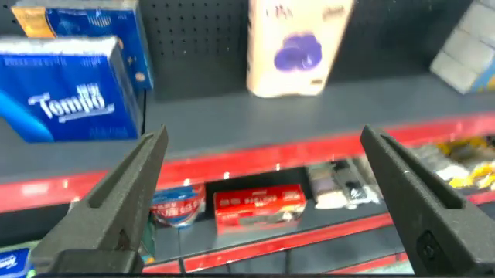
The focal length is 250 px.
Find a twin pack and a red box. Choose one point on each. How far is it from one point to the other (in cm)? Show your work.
Twin pack: at (69, 103), depth ≈ 32.5 cm
Red box: at (267, 208), depth ≈ 64.4 cm
Offset in the image plane ≈ 35.6 cm
Depth offset = 64.4 - 32.5 = 31.9 cm
Distance = √(offset in the image plane² + depth offset²) = √(35.6² + 31.9²) = 47.8 cm
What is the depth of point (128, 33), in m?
0.400
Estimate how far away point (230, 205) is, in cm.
64.1
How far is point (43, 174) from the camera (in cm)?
33.5
